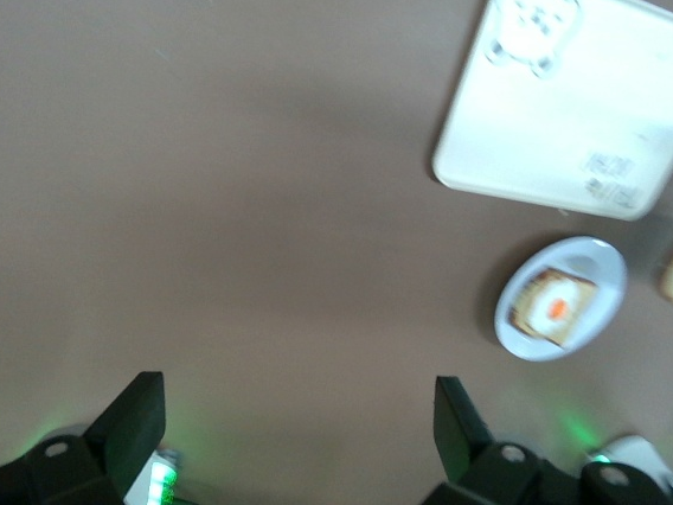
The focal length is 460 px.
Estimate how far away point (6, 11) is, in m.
0.41
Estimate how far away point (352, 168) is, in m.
0.56
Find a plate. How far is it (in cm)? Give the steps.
Pixel: (584, 256)
Endpoints: (510, 350), (613, 247)
Apparent span = √((613 − 510)² + (350 − 247)²) = 146 px
True span ≈ 21.8 cm
Distance = focal length × true span / apparent span = 460 × 21.8 / 146 = 68.7 cm
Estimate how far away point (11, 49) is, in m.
0.42
